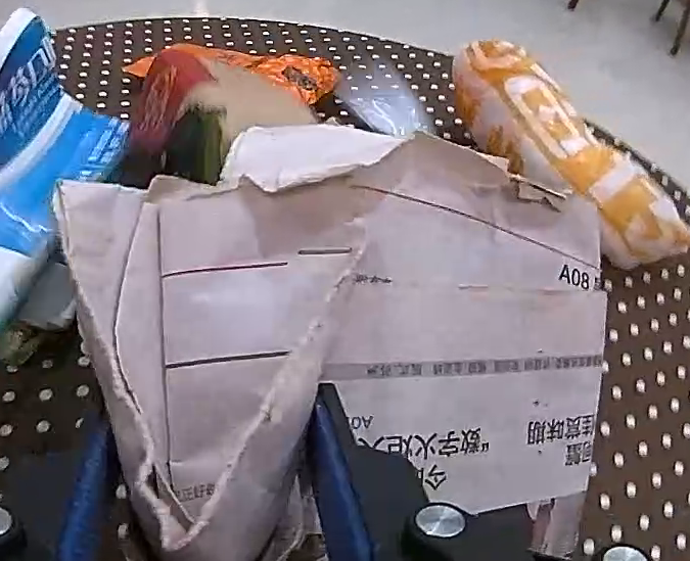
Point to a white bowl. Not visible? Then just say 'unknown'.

unknown

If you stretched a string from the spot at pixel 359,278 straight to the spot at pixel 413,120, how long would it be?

19.1 cm

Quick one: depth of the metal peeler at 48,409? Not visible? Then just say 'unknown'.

unknown

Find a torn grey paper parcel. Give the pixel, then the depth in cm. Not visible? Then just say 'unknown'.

342,309, 12.6 cm

